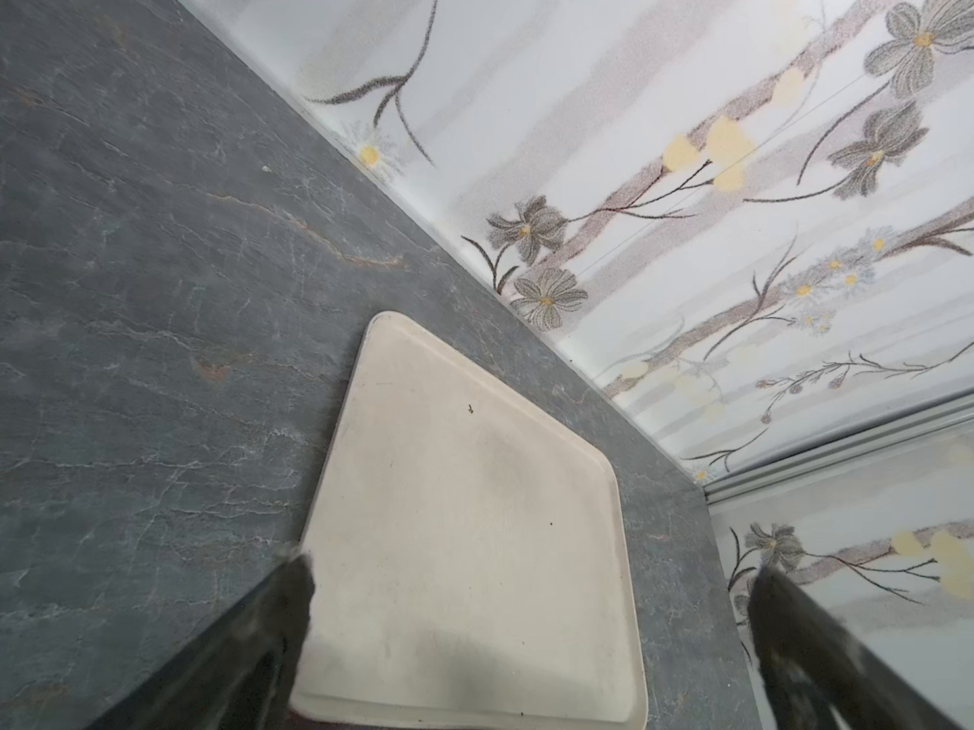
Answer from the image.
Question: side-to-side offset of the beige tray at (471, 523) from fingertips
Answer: Approximately 0.045 m left.

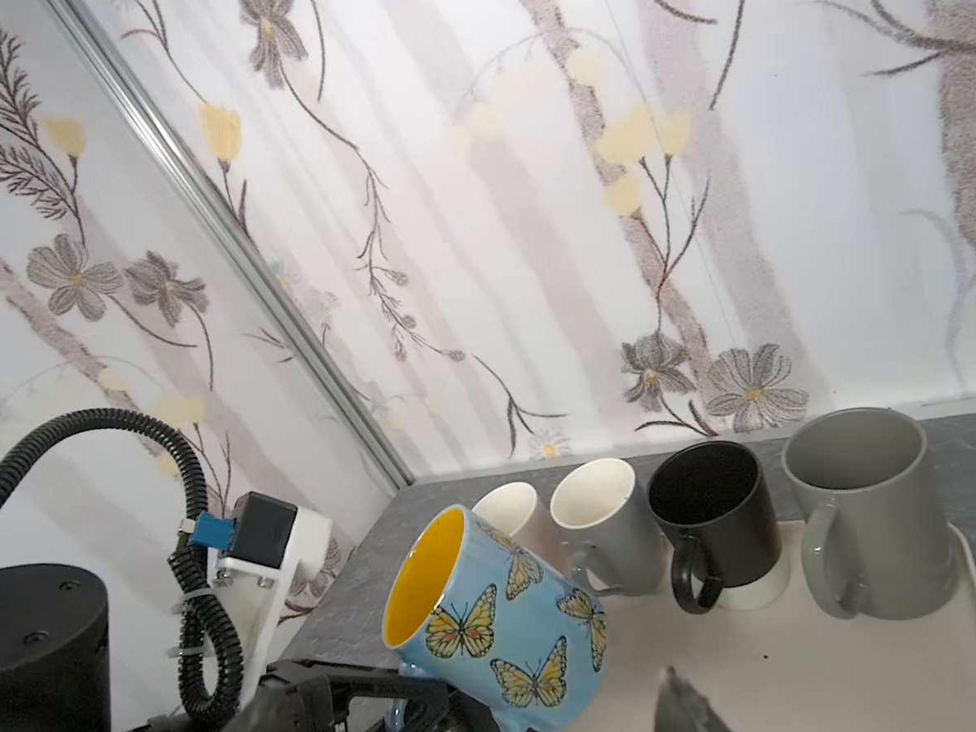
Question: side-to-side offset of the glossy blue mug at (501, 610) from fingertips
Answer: Approximately 0.018 m right.

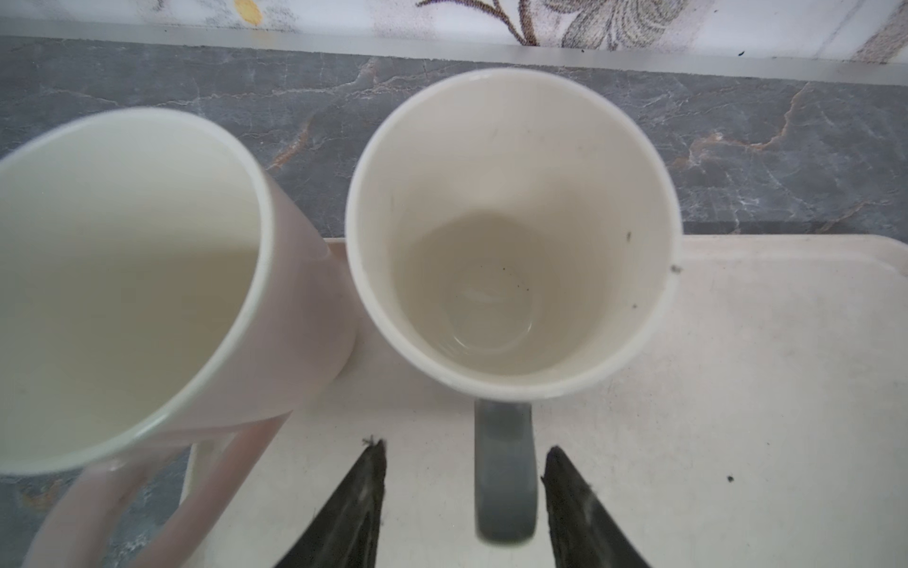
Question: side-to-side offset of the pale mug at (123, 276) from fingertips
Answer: Approximately 0.109 m left.

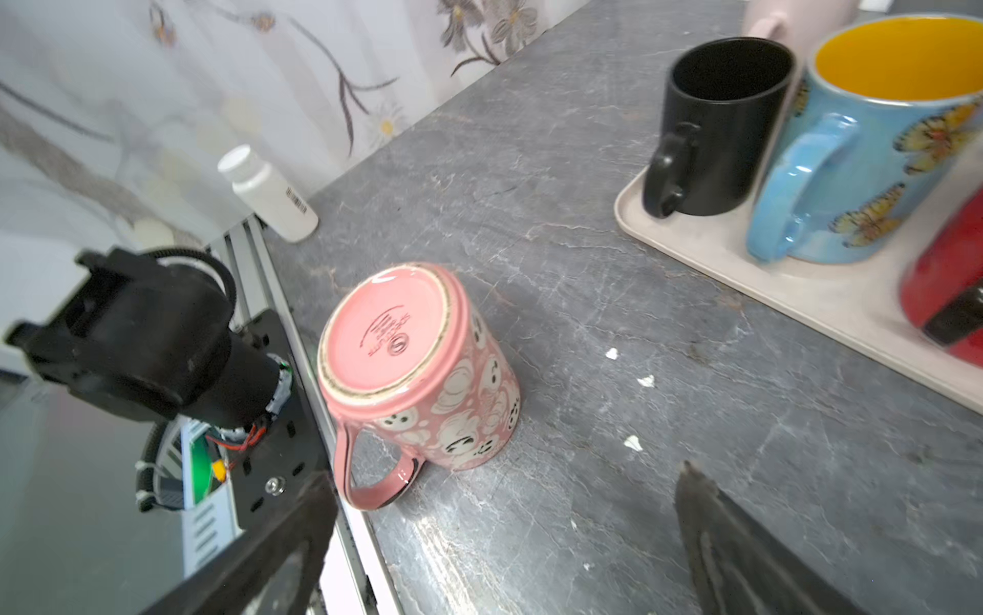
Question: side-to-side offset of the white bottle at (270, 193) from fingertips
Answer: Approximately 0.275 m left.

